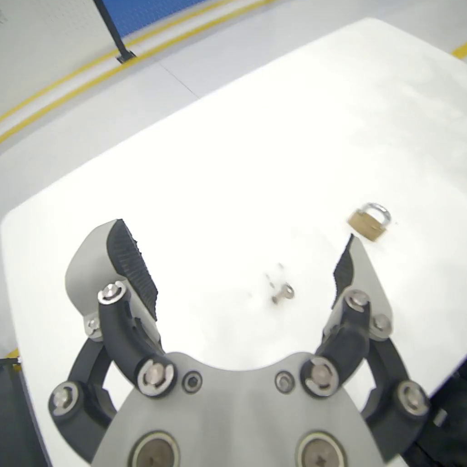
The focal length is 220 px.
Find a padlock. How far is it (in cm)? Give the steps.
Location: (363, 224)
Edges: (360, 208), (383, 232)
Size in the image = √((383 − 360)² + (232 − 208)²) = 33 px
Real size ≈ 4.1 cm
Depth = focal length × real size ÷ size in the image = 220 × 4.1 ÷ 33 = 27.3 cm
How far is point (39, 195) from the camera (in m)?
0.403
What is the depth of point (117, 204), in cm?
37.1
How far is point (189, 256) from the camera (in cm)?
32.0
